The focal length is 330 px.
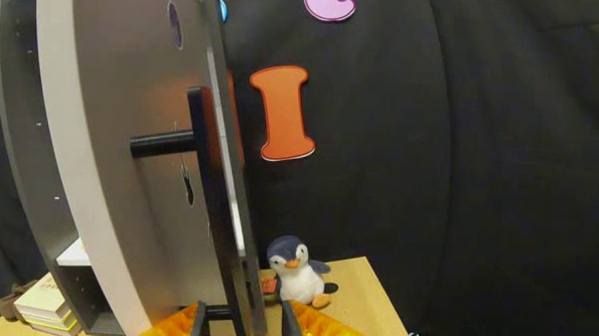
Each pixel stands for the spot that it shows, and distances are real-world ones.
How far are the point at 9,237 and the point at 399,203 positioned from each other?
136.2 cm

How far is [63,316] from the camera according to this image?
533 millimetres

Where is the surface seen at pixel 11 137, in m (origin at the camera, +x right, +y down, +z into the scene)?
(-0.424, -0.055, 0.352)

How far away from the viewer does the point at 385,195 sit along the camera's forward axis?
941 millimetres

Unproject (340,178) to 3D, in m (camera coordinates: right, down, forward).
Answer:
(0.120, 0.034, 0.944)

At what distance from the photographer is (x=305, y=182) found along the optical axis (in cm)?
95.0

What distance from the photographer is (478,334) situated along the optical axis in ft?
2.874

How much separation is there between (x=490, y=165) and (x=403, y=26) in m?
0.504

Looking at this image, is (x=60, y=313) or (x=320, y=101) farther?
(x=320, y=101)

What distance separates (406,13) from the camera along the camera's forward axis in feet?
2.621

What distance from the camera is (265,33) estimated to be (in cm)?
81.2

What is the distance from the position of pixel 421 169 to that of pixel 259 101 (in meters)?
0.508

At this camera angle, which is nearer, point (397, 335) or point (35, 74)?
point (35, 74)

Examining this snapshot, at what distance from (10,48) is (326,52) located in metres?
0.748

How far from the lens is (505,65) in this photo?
0.706 meters

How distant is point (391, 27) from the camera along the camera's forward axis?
815mm

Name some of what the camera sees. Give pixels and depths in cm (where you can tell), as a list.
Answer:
- shoe cabinet door (108, 97)
- wooden bench (358, 297): 73.2 cm
- dark bar handle (217, 214)
- toy penguin (296, 269): 71.5 cm

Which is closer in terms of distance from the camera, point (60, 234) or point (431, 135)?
point (60, 234)
